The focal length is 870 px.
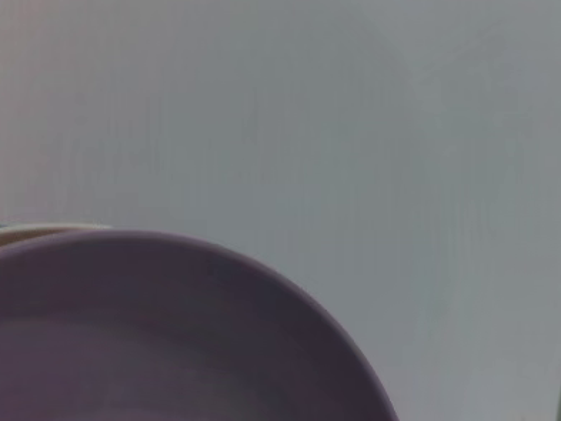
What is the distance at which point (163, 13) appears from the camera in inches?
15.35

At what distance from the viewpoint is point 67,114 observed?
15.12 inches

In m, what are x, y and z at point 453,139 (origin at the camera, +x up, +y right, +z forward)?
(0.037, 0.090, 0.448)

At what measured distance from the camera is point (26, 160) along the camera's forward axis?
38.2cm

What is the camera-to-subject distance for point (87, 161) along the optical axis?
39.0 cm

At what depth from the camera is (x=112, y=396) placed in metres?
0.240

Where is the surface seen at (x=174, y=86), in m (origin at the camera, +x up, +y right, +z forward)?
(0.057, -0.048, 0.397)

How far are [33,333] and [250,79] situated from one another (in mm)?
208

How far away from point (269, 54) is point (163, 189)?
0.080 metres

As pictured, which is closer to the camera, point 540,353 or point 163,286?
point 163,286

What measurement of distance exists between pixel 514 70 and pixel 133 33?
20.0 centimetres

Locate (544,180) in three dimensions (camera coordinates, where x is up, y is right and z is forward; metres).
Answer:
(0.016, 0.144, 0.471)

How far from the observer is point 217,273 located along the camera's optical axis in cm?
23.9

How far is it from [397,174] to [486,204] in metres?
0.056

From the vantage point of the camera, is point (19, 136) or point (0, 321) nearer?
point (0, 321)

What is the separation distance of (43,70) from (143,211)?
0.251ft

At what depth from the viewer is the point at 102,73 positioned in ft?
1.265

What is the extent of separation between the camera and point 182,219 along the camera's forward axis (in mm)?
409

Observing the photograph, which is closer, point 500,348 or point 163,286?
point 163,286

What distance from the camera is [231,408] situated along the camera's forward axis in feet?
0.836

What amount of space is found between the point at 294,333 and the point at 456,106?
23.0 centimetres
